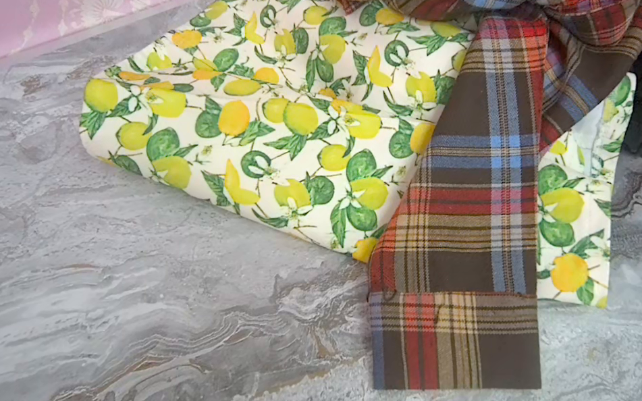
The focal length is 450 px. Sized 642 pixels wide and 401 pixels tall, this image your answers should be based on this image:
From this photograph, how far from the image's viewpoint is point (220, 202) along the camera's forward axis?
1.068ft

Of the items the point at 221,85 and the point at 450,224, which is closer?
the point at 450,224

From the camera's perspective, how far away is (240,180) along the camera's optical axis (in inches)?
12.62

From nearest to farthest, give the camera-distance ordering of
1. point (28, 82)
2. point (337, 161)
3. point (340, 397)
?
point (340, 397) < point (337, 161) < point (28, 82)

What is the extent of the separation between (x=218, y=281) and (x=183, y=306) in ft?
0.080

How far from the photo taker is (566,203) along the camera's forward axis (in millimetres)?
275

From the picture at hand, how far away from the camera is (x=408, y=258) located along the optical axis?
0.289 metres

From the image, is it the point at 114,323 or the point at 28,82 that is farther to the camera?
the point at 28,82

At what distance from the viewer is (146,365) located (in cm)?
29.6

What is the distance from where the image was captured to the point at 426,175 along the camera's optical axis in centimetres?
28.9

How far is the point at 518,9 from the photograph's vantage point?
30.5cm

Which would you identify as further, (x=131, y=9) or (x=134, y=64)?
(x=131, y=9)

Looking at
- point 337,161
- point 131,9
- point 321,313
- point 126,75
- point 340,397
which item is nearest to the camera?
point 340,397

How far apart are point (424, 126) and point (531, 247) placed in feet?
0.346

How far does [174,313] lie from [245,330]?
46 mm

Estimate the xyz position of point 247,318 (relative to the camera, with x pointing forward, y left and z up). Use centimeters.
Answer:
(30.4, 4.3, -6.9)

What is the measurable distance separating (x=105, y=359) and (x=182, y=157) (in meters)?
0.123

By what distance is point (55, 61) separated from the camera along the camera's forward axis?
430mm

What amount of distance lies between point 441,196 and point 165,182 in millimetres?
188

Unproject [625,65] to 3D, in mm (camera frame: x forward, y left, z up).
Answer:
(280, -211, 87)

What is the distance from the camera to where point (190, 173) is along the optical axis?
0.324 metres

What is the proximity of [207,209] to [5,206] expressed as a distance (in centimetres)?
13.7

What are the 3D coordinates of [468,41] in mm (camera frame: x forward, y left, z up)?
(310, -106, 107)
